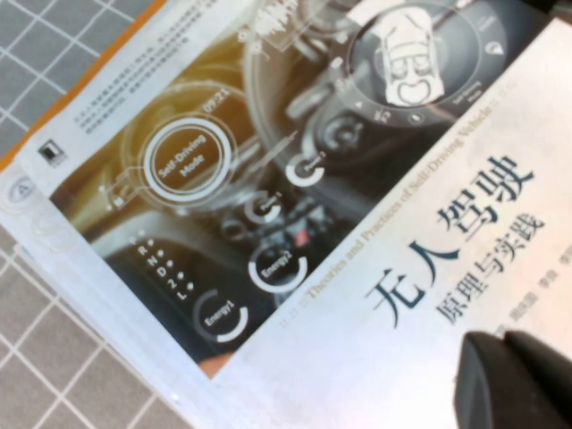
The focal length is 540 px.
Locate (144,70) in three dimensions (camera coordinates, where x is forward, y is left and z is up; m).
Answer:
(0.252, 0.065, 0.072)

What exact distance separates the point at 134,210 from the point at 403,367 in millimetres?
123

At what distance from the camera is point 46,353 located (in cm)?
24.7

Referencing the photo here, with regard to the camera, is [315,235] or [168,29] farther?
[168,29]

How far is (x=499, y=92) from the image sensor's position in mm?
212

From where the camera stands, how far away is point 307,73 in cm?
23.3

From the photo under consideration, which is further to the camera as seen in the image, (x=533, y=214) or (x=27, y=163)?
(x=27, y=163)

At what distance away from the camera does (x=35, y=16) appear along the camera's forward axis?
319 millimetres

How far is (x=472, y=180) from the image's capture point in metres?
0.201

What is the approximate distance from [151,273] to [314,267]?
0.211 ft

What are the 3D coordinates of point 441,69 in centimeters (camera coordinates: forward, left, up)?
(22.1, -6.4, 6.4)

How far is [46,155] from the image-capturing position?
0.245 metres

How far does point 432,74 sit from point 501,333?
106 mm

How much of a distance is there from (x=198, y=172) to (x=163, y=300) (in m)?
0.055

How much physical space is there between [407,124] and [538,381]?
13.9cm

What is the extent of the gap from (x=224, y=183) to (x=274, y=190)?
22mm

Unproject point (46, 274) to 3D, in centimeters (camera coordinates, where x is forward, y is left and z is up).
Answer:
(22.8, 9.9, -2.0)

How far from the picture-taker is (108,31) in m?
0.298

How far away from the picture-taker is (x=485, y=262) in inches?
7.45

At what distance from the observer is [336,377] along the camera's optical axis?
0.186 m
